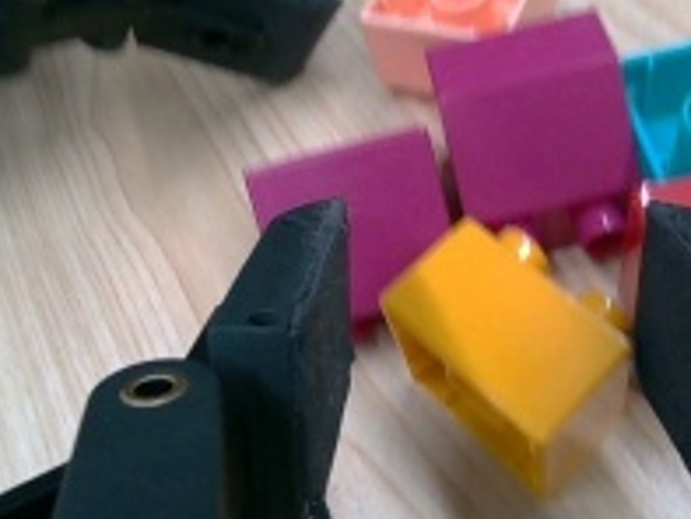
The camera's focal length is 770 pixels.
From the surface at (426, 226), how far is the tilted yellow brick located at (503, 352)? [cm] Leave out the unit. 3.2
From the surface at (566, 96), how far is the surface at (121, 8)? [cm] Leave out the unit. 8.3
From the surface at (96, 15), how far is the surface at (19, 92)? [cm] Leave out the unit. 7.3
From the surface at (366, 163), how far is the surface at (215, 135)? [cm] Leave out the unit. 6.4
